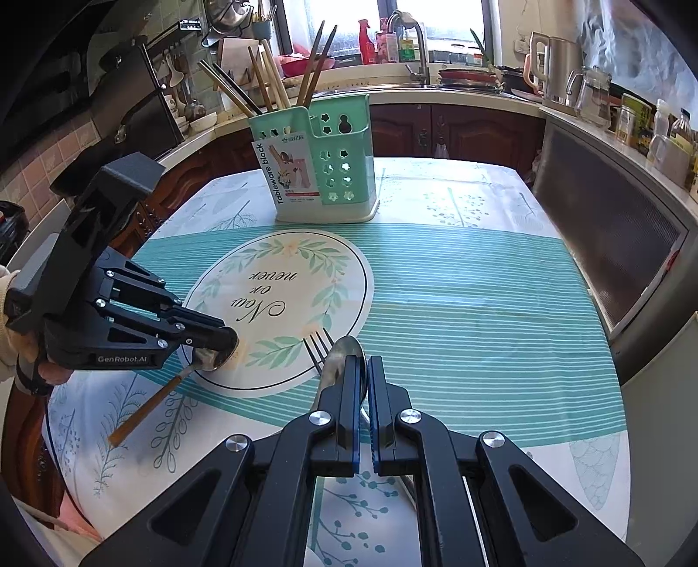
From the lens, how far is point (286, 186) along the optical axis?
31.5 cm

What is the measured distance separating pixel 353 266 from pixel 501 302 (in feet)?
0.487

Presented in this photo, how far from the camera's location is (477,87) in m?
0.815

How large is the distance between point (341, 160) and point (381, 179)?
16.3 centimetres

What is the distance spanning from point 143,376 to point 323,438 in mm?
226

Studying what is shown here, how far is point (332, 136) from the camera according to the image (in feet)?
0.853

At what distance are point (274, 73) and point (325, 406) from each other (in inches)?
16.27

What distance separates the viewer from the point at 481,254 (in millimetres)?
276

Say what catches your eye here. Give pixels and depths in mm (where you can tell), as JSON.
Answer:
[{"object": "tablecloth", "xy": [458, 305], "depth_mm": 226}, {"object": "wooden-handled spoon", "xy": [144, 410]}]

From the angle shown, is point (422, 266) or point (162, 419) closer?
point (162, 419)

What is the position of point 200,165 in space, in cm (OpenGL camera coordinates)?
(-62.9, 52.9, -84.2)

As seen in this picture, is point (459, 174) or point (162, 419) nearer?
point (162, 419)

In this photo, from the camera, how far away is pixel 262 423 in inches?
6.30

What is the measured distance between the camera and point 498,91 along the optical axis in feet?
2.621

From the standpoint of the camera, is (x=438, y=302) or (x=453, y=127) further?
(x=453, y=127)

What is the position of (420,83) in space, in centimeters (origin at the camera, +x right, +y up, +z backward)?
(33.4, 117.4, -109.7)

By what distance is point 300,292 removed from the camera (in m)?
0.245

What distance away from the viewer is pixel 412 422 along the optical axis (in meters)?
0.076
